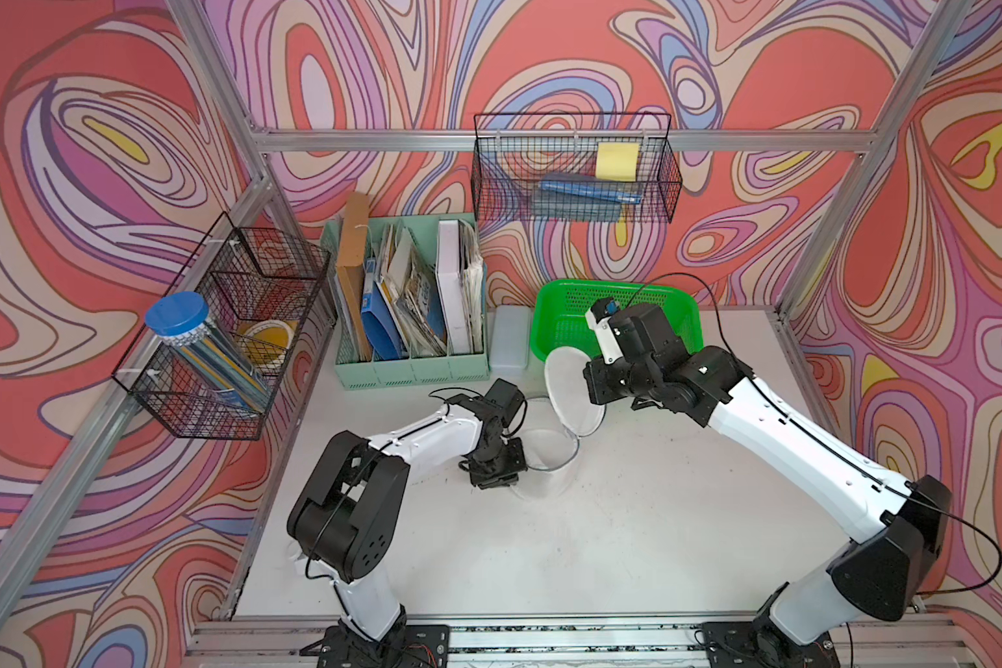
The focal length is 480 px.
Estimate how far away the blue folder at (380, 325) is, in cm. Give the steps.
Endpoints: (366, 291), (394, 359)
True span ≈ 16.0 cm
Apparent span = √((394 − 366)² + (359 − 291)²) = 74 px
Depth = focal length × true span ÷ apparent span = 480 × 16.0 ÷ 74 = 103.8 cm
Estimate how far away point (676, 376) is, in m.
0.530
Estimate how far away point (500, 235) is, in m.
1.107
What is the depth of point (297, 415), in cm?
108.3
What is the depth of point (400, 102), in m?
0.879
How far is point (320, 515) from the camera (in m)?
0.487
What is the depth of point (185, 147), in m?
0.760
